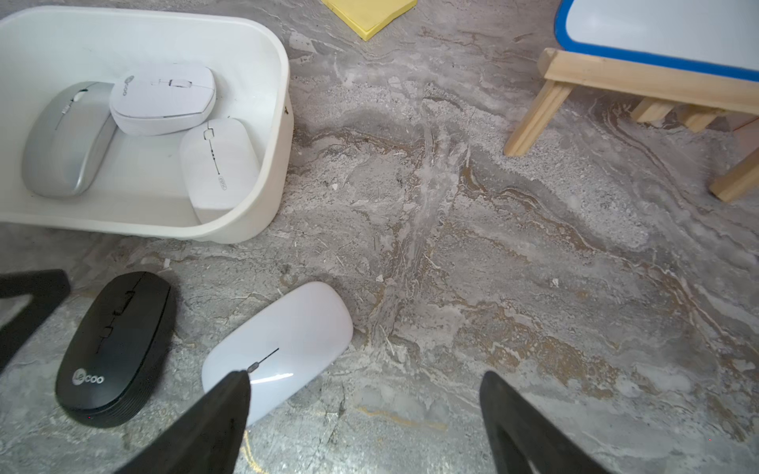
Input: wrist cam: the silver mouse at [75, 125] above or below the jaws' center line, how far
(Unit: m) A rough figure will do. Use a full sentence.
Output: According to the wrist camera, the silver mouse at [75, 125] sits relative to the claw's center line at 0.06 m up.
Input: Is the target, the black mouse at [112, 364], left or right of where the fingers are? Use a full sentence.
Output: Aligning the TCP with the black mouse at [112, 364] requires a shift to the left.
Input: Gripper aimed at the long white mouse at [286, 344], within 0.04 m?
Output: No
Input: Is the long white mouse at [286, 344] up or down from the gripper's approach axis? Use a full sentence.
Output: In the gripper's own frame, the vertical direction toward the long white mouse at [286, 344] is down.
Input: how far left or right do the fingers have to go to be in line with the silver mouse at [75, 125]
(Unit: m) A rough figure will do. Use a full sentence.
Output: The off-center distance of the silver mouse at [75, 125] from the gripper centerline is 0.26 m to the left.
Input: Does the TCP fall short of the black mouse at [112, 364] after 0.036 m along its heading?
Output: Yes
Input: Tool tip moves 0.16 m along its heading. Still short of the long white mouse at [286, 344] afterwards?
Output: No
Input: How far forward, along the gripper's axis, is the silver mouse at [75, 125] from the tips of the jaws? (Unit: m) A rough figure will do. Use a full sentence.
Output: In the gripper's forward direction, the gap from the tips to the silver mouse at [75, 125] measures 0.19 m.
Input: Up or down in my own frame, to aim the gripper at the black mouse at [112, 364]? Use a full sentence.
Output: In the gripper's own frame, pointing straight at the black mouse at [112, 364] requires the gripper to move down.
